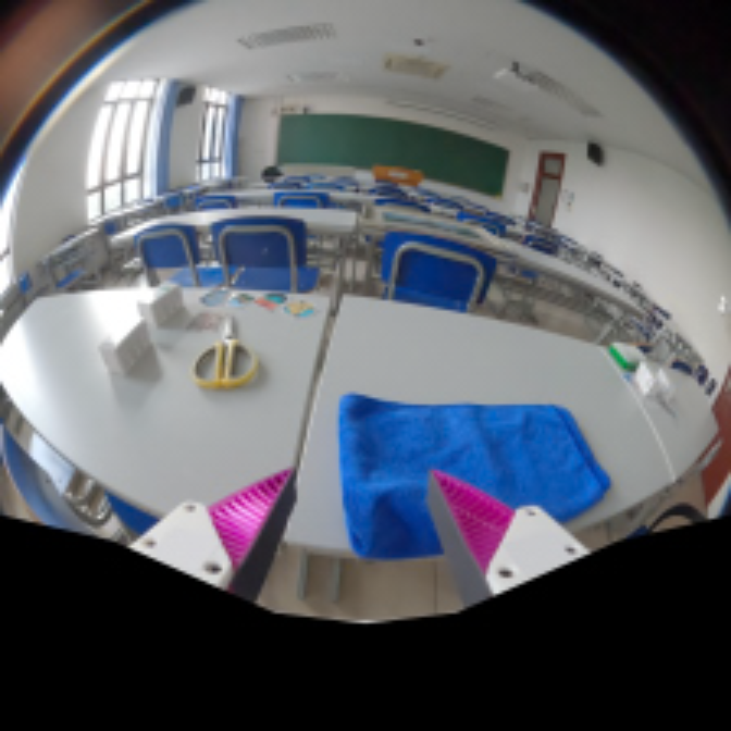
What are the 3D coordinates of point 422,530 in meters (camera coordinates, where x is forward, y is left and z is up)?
(0.182, -0.042, -0.122)

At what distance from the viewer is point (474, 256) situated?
0.813m

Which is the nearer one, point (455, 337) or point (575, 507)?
point (575, 507)

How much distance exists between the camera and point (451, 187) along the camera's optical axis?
5.837 metres

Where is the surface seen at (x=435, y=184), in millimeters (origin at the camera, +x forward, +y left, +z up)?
(5795, -1694, 4378)

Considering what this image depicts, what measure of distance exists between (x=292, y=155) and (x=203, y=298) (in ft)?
22.472

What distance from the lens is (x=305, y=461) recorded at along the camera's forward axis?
0.234 metres

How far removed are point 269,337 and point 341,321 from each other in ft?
0.357

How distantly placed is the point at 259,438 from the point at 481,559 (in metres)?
0.222

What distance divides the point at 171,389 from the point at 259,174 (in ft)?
23.861

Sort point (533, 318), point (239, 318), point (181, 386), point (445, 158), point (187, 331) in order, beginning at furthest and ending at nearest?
1. point (445, 158)
2. point (533, 318)
3. point (239, 318)
4. point (187, 331)
5. point (181, 386)

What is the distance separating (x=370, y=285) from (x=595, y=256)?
4.302 meters

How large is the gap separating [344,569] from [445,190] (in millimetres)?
7417

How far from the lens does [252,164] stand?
5192mm

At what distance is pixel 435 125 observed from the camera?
15.538ft

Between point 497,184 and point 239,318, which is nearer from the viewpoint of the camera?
point 239,318

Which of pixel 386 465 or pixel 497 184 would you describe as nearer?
pixel 386 465

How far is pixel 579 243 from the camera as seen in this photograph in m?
3.902

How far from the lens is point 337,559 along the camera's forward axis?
2.414 ft

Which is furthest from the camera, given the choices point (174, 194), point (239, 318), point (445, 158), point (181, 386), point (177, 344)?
point (445, 158)

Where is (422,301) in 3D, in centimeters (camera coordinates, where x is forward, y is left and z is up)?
(100.6, -20.5, 22.7)

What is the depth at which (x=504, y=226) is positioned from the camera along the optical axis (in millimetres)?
1738

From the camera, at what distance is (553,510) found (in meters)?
0.196
